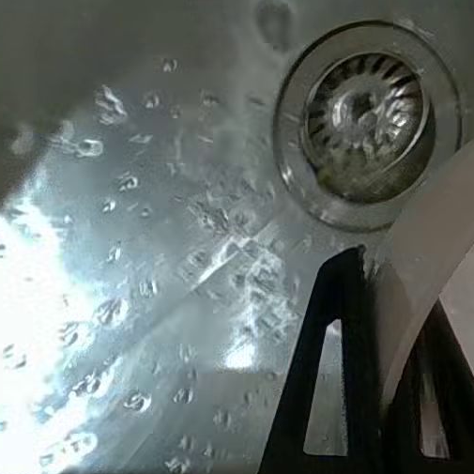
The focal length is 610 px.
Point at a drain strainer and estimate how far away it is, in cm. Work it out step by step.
Pixel: (367, 118)
Edge pixels: (296, 195), (427, 47)
Span in pixels = sqrt((427 - 296)^2 + (195 - 47)^2) = 198 px
Real span: about 11.6 cm
Depth = focal length * real span / span in pixels = 610 * 11.6 / 198 = 35.7 cm
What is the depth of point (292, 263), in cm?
36.4
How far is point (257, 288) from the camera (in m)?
0.361
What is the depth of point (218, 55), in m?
0.318
